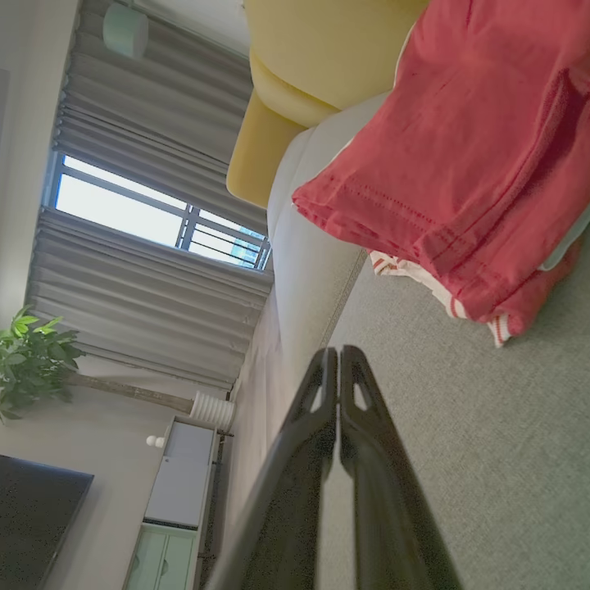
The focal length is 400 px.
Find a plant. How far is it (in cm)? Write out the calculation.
Position in the image: (29, 355)
Endpoints: (13, 318), (40, 397)
Apparent span = sqrt((40 - 13)^2 + (397 - 318)^2) = 83 px
Actual span: about 63.7 cm
Distance = focal length * actual span / apparent span = 400 * 63.7 / 83 = 307.0 cm
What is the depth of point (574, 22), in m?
0.138
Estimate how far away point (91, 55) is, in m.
2.956
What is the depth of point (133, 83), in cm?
306.6
